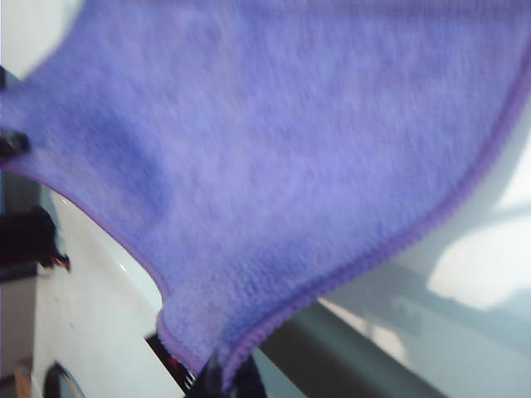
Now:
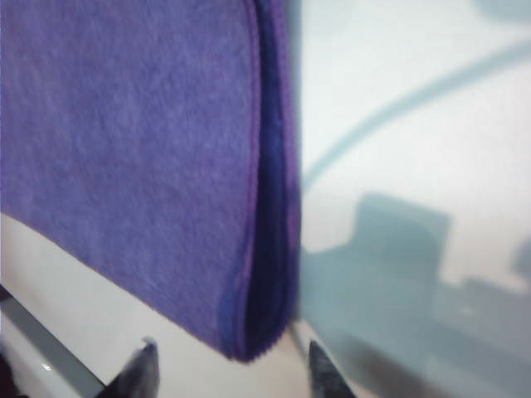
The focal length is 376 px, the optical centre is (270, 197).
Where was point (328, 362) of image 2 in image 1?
on the gripper
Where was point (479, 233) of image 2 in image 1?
out of view
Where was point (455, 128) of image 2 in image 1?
out of view
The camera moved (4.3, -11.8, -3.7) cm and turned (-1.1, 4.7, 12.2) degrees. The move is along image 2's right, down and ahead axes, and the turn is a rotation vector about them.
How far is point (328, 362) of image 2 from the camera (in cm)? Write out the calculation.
Same point in image 1: it moves with the camera, so can't triangulate
Depth ~ 8.7 cm
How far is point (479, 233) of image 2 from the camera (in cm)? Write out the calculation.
Same point in image 1: out of view, so can't triangulate
Depth ~ 9.2 cm
